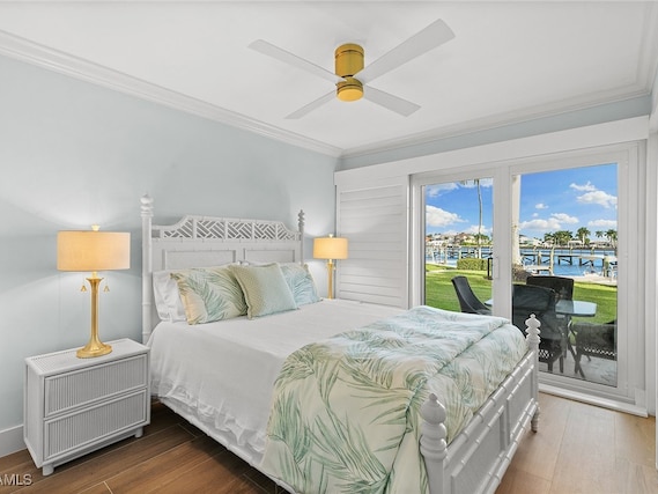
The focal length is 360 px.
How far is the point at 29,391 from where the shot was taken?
2.13 m

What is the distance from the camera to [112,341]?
8.50 feet

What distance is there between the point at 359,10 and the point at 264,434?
7.31 ft

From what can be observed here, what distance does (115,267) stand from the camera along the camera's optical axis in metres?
2.24

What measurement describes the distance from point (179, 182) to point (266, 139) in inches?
44.5

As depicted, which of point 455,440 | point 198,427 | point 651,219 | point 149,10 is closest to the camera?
point 455,440

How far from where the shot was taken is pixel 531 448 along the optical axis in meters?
2.32

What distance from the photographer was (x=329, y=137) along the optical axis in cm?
413

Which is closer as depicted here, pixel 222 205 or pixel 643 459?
pixel 643 459

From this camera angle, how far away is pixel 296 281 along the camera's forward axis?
334cm

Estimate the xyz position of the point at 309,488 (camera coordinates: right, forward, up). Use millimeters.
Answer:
(-83, 1501, -1010)

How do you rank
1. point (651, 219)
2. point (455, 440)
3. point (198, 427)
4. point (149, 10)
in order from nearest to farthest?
1. point (455, 440)
2. point (149, 10)
3. point (198, 427)
4. point (651, 219)

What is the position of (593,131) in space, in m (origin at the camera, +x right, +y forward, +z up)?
(2.15, 2.97, 0.94)

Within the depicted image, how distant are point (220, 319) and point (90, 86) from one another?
192 centimetres

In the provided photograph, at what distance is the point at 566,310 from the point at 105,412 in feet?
12.2

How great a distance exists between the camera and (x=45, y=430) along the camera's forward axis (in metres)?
1.95

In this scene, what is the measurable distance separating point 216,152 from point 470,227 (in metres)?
2.68

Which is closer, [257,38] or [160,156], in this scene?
[257,38]

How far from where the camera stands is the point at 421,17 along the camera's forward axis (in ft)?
6.47

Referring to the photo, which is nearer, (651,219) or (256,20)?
(256,20)

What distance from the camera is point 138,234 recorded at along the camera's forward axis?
9.29 ft

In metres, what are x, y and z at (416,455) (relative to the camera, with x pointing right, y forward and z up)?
(0.31, 1.26, -0.73)

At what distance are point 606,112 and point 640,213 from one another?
2.82 feet
